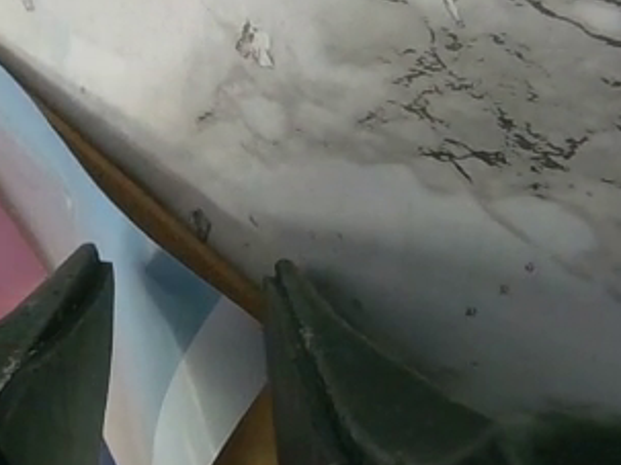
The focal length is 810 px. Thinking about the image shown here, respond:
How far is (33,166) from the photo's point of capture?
201 mm

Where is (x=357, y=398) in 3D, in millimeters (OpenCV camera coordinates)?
(4, 17, 83)

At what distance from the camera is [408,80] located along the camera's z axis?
4.74 inches

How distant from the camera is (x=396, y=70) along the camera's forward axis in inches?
4.77

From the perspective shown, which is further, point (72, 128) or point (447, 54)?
point (72, 128)

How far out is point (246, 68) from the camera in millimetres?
143

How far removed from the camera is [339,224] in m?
0.141

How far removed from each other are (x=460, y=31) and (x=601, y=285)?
0.127 ft

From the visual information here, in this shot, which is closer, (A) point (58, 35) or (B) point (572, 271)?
(B) point (572, 271)

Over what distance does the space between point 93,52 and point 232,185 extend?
5.0cm

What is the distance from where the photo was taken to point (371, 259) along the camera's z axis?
0.453ft

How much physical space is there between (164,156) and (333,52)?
0.056 m

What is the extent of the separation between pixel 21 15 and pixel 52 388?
13.0cm

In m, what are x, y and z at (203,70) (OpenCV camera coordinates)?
(-0.021, -0.031, 0.152)

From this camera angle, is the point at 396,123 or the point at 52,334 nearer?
the point at 52,334

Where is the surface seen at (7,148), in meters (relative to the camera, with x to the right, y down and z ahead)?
(-0.081, -0.022, 0.207)

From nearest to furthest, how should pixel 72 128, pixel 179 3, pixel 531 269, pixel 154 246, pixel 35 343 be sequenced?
pixel 35 343, pixel 531 269, pixel 179 3, pixel 154 246, pixel 72 128

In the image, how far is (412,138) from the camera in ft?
0.405

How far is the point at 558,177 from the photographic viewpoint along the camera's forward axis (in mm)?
110

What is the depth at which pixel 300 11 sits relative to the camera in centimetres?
13.0

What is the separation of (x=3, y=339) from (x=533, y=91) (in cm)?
7.5

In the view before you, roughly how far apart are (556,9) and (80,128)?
12.4 centimetres

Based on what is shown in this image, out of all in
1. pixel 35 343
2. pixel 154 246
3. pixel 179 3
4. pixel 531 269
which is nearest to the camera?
pixel 35 343
